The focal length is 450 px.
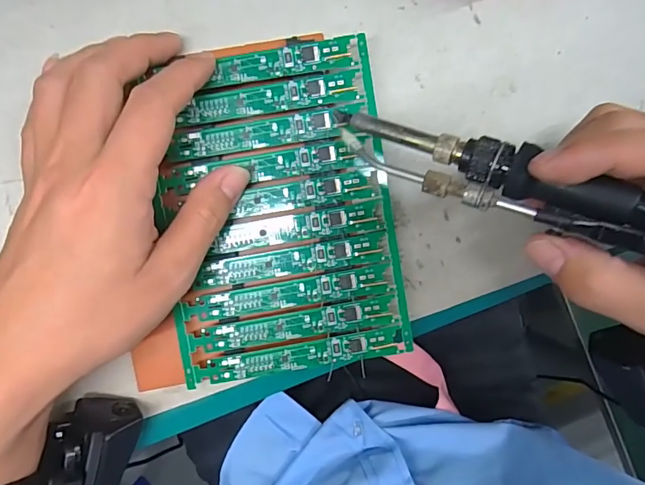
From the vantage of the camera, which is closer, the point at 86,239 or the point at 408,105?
the point at 86,239

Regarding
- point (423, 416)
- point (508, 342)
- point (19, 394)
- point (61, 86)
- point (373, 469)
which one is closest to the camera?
point (19, 394)

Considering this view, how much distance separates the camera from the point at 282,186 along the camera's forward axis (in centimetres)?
23.3

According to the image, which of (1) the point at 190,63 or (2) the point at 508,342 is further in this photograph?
(2) the point at 508,342

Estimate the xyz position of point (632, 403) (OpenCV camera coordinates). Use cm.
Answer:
(18.7, 9.7, 27.0)

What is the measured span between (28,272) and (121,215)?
4.1 centimetres

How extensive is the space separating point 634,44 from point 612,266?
6.05 inches

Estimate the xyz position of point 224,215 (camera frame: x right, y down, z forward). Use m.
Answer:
(-0.048, -0.013, 0.219)

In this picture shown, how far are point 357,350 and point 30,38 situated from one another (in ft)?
0.78

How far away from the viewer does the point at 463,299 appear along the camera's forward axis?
255 millimetres

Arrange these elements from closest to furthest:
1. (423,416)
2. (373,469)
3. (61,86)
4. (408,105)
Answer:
1. (61,86)
2. (408,105)
3. (373,469)
4. (423,416)

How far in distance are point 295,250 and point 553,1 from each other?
196 mm

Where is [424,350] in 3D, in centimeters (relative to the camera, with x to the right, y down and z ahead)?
(10.0, 10.6, 43.9)

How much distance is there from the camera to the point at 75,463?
0.21 m

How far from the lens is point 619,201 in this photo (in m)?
0.17

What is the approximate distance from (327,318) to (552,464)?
0.705 feet

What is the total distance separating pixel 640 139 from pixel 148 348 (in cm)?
24.4

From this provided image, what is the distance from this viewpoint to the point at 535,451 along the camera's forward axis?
0.33 metres

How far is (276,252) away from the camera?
0.24 metres

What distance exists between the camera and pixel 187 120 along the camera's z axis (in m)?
0.23

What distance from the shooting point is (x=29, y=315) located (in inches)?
6.79

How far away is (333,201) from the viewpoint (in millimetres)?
234

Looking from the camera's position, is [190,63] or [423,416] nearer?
[190,63]
